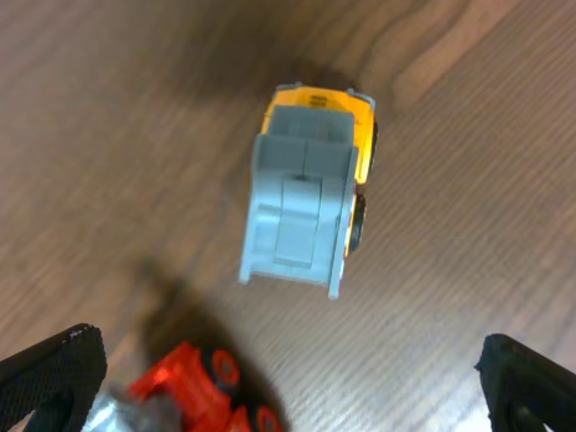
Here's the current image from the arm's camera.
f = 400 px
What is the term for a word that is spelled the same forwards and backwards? Such a word is called a palindrome.
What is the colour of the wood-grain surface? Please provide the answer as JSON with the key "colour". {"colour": "brown"}
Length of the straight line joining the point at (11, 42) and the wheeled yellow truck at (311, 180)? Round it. 24cm
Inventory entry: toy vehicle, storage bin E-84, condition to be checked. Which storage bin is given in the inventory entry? The storage bin given is E-84.
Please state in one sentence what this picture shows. The picture shows a small toy truck on a brown wood-grain surface, with part of a red toy near the bottom edge and dark gripper tips at the lower corners.
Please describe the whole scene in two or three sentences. A toy truck with a grey bed and a yellow front rests on a wood-grain surface that reflects some light. Near the bottom edge, a red object with black wheels is partly visible beside something pale and shiny. Black gripper tips extend into view from the lower left and lower right.
